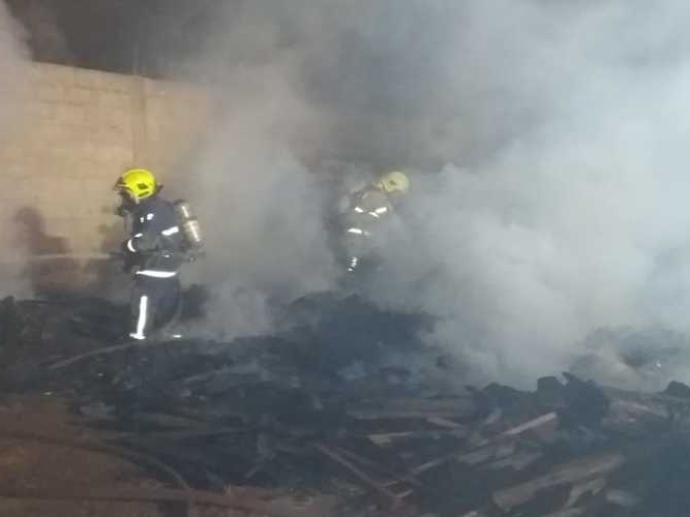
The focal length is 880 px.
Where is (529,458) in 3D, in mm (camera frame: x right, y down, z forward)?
(1040, 1130, 4961)

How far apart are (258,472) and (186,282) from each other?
179 inches

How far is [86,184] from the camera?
9.57m

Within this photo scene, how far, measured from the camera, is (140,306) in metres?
7.07

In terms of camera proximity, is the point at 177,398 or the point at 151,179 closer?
the point at 177,398

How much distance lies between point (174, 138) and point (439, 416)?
5.97m

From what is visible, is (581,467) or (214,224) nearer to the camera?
(581,467)

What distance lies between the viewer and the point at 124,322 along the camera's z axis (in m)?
7.65

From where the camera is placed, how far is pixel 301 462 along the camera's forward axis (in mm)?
5100

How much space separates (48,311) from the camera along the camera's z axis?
7.81 metres

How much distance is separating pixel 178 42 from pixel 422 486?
7826 millimetres

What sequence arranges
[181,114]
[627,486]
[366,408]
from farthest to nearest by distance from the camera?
[181,114], [366,408], [627,486]

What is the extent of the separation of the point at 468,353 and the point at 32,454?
127 inches

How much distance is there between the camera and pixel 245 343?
7.26 metres

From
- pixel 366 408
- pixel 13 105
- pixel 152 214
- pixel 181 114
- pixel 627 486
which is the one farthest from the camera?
pixel 181 114

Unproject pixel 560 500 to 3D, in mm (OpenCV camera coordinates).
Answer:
(1100, 1241, 4491)

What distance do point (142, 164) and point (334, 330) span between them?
3.69 metres

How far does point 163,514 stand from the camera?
4.55 m

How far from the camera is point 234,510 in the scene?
4.60m

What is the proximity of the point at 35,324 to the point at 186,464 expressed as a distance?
9.58 feet

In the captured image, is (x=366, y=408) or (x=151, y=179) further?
(x=151, y=179)

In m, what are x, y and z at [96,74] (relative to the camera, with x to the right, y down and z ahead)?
(-2.68, -1.98, 9.58)

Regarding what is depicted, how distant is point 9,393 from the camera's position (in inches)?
245
